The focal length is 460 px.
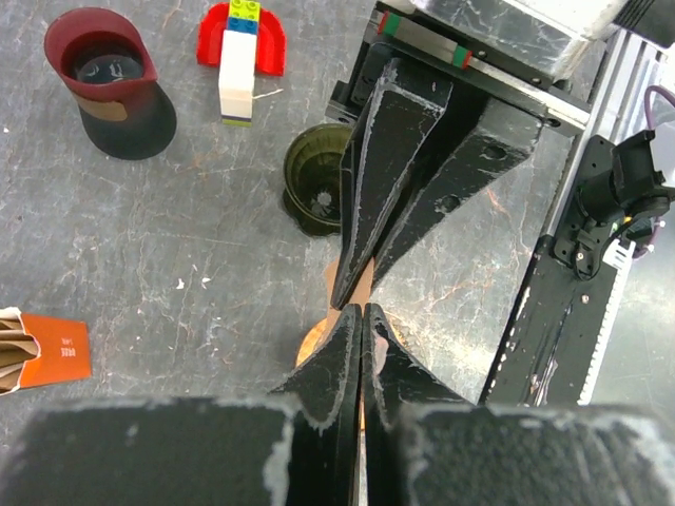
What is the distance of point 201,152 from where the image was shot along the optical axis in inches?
20.18

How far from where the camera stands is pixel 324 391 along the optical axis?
0.079 m

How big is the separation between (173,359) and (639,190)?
1.699 ft

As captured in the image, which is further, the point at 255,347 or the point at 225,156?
the point at 225,156

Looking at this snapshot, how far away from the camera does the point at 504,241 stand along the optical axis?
22.04 inches

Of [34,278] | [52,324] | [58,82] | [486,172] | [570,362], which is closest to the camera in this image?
[486,172]

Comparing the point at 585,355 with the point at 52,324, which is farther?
the point at 585,355

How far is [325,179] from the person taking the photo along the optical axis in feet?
1.689

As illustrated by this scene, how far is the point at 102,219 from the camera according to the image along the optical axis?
0.479 meters

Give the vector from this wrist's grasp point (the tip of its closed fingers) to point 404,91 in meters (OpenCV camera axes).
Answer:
(0.012, -0.067, -0.014)

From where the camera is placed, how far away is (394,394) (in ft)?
0.248

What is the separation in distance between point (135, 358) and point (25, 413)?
0.330 feet

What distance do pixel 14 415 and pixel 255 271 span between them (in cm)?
25.1

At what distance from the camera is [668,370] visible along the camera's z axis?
56.3 centimetres

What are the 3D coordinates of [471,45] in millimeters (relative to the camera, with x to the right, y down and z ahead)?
(42, -64, 139)

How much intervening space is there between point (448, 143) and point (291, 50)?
0.465 metres

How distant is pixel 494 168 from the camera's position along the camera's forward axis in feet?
0.497

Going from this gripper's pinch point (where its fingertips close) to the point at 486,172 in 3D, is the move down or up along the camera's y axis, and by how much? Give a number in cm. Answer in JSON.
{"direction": "up", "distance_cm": 4.7}

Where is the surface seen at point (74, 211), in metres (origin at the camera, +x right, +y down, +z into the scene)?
(-0.264, -0.042, 0.476)

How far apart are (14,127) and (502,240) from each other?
0.552 metres

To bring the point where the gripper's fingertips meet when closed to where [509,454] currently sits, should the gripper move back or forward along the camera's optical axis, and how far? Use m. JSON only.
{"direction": "back", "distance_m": 0.119}

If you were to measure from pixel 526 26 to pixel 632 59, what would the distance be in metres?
0.752

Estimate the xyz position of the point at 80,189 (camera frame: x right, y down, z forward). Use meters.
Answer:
(-0.261, -0.065, 0.482)

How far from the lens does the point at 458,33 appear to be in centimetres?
13.7

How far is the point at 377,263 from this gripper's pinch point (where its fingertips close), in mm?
51

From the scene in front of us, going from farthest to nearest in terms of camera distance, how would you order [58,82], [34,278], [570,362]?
1. [570,362]
2. [58,82]
3. [34,278]
